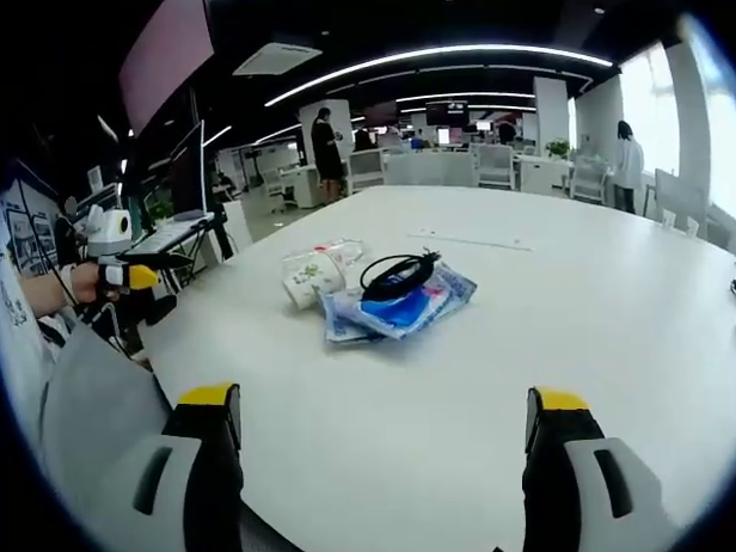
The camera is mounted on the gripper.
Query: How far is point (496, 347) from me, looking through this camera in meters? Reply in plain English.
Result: The z-distance from the camera to point (496, 347) is 0.261 m.
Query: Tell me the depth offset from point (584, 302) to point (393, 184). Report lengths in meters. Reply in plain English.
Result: With point (584, 302) set to zero depth, point (393, 184) sits at 0.958 m.
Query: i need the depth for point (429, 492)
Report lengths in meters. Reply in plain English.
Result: In camera coordinates, point (429, 492) has a depth of 0.140 m.
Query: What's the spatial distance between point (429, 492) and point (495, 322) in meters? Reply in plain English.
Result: Straight-line distance, point (429, 492) to point (495, 322): 0.228 m.
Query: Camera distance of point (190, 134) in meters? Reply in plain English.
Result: Along the camera's viewing axis, point (190, 134) is 0.470 m out.
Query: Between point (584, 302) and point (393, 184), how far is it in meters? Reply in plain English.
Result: The Euclidean distance from point (393, 184) to point (584, 302) measures 1.106 m.
